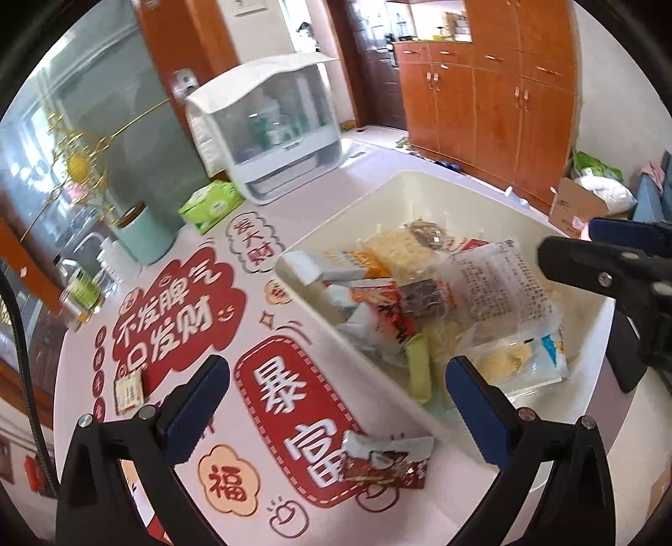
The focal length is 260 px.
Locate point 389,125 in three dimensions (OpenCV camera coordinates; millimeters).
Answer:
(670, -1935, 2658)

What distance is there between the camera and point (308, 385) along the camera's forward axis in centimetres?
26.6

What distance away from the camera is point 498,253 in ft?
0.68

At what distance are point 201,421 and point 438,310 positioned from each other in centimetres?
21.9

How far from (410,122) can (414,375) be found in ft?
7.38

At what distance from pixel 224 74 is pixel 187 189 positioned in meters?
0.35

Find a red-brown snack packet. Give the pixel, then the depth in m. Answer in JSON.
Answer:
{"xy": [387, 462], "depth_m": 0.183}

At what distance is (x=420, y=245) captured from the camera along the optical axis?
1.032 ft

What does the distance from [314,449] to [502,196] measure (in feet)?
1.62

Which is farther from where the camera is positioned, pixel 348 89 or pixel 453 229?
pixel 348 89

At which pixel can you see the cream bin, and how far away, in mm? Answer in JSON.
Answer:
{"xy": [420, 189], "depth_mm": 339}

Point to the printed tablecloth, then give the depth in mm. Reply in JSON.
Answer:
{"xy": [176, 303], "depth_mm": 405}

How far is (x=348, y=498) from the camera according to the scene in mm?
180

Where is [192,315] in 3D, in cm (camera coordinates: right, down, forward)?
(-23.3, 5.0, 37.6)

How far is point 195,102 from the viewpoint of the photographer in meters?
0.32

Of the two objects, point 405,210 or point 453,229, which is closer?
point 453,229

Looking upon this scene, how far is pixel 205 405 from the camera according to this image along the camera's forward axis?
82mm

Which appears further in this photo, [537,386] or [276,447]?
[276,447]

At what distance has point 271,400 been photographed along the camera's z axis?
0.26 m

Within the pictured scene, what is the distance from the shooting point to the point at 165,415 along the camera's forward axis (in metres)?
0.06
